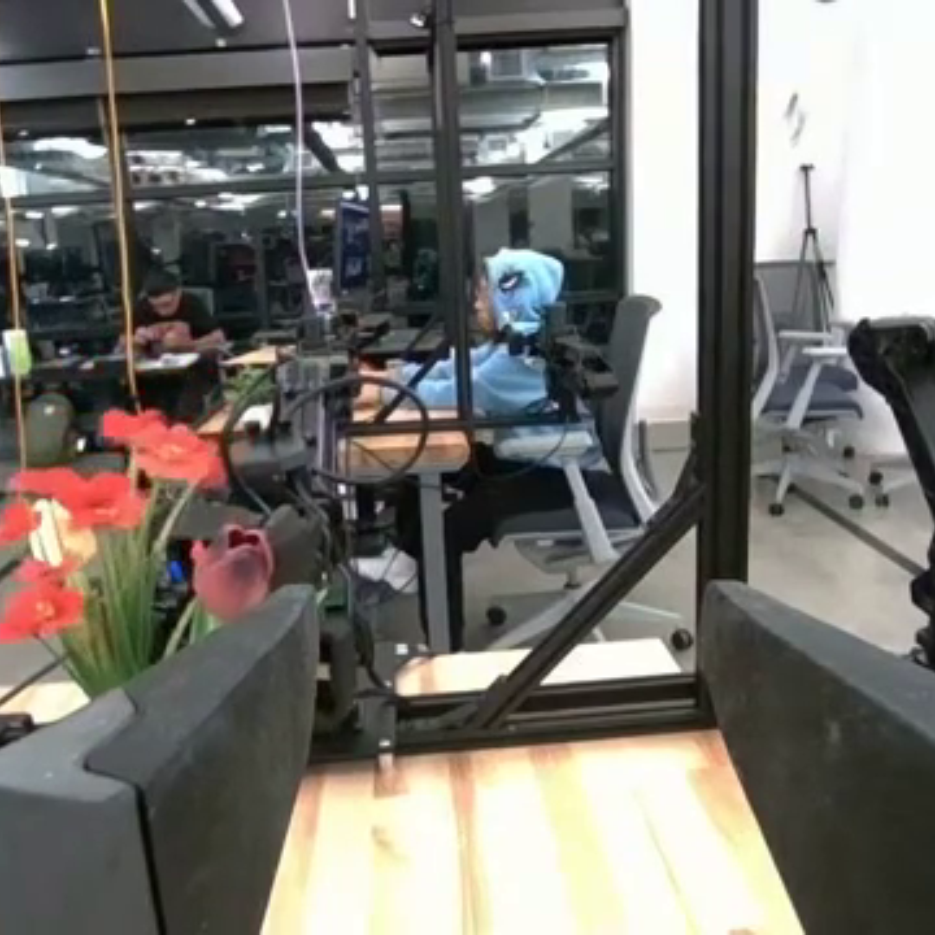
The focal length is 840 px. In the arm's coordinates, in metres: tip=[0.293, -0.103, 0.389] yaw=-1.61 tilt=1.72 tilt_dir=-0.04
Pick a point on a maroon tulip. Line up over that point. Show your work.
Maroon tulip: at (237, 559)
Spot straight below the gripper: below the picture
Gap right in the picture: about -0.112 m
Gap up in the picture: about 0.284 m
Picture right, in the arm's axes = (cos(yaw), sin(yaw)) = (cos(-1.61), sin(-1.61)) = (-0.039, -0.999)
Picture up, in the arm's axes = (-sin(yaw), cos(yaw)) = (0.999, -0.039)
Move = gap right * picture right + gap up * picture up = -0.112 * (-0.039, -0.999) + 0.284 * (0.999, -0.039) = (0.288, 0.101) m
Goal = tip + move = (0.293, -0.103) + (0.288, 0.101) = (0.581, -0.002) m
Length of the move = sqrt(0.288^2 + 0.101^2) = 0.305 m
Lined up already (within 0.02 m)? 0.305 >= 0.02, so no
